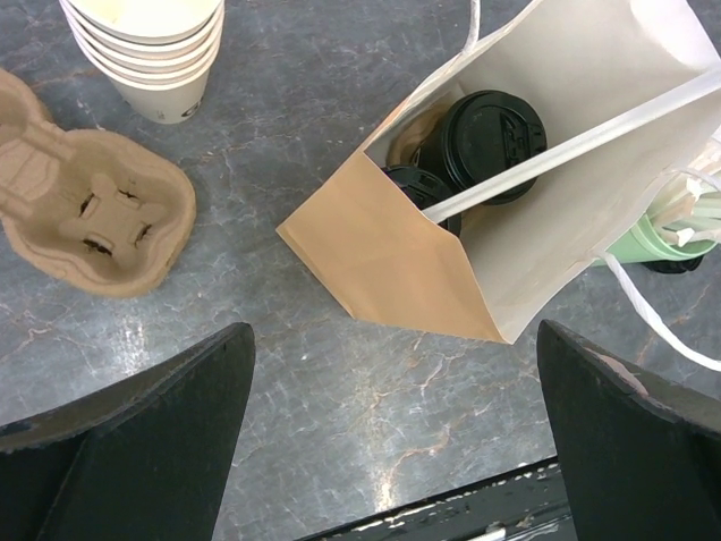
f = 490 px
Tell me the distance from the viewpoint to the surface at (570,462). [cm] 11.5 cm.
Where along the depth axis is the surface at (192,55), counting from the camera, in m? 0.302 m.
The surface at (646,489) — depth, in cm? 7.9 cm.
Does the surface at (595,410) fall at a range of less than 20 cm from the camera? Yes.
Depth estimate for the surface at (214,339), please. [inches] 5.1 in.
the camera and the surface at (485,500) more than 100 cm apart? No.
